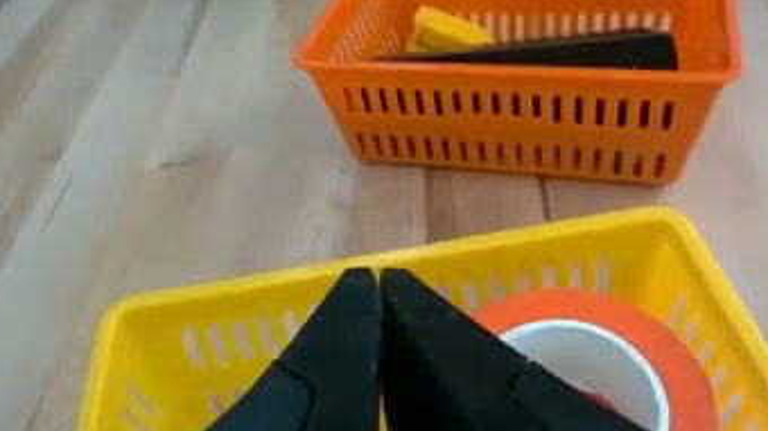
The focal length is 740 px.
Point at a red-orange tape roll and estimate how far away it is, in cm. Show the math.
Location: (583, 355)
Edge pixels: (521, 295), (716, 413)
Size in pixels = √((716 − 521)² + (413 − 295)²) = 228 px
Real size ≈ 4.7 cm
Depth = focal length × real size / size in pixels = 740 × 4.7 / 228 = 15.3 cm
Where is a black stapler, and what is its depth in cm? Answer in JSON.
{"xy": [574, 50], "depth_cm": 28.9}
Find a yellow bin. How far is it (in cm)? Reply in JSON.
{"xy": [188, 344], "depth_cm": 19.9}
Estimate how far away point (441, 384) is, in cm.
7.4
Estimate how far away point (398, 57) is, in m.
0.304
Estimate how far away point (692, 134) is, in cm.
24.3
